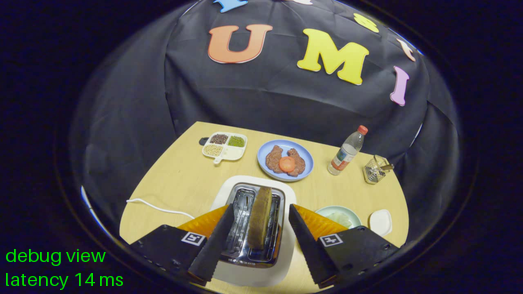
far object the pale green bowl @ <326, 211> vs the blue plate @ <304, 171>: the blue plate
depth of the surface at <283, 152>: 0.49 m
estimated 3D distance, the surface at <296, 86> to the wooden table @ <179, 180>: 0.64 m
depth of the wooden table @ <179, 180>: 0.33 m
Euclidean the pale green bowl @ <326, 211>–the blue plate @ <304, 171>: 0.17 m
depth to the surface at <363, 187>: 0.40 m
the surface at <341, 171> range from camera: 0.42 m
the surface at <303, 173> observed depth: 0.42 m
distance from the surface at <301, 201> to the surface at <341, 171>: 0.21 m
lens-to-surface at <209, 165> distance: 0.40 m
